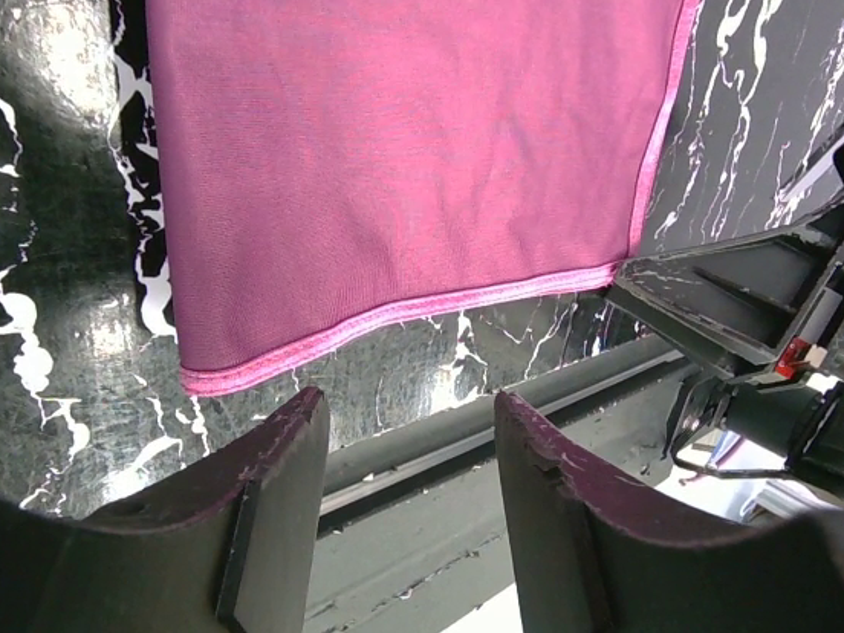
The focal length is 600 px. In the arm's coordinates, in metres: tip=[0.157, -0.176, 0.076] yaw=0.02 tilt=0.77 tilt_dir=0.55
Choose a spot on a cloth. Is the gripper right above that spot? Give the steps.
Cloth: pixel (405, 135)
Going straight down, the gripper lands at: (317, 329)
Error right in the image ~ 0.044 m
Error up in the image ~ 0.050 m
Image right, in the arm's axes = (cos(yaw), sin(yaw)) = (cos(0.02), sin(0.02)) = (1.000, 0.020)
Image up, in the arm's axes = (-sin(yaw), cos(yaw)) = (-0.020, 1.000)
Move = error right * image right + error up * image up = 0.044 * (1.000, 0.020) + 0.050 * (-0.020, 1.000) = (0.043, 0.051) m
New position = tip + move = (0.157, -0.176) + (0.043, 0.051) = (0.200, -0.125) m
Distance to move = sqrt(0.043**2 + 0.051**2) = 0.067 m
Lined up (within 0.02 m)? 0.067 >= 0.02, so no
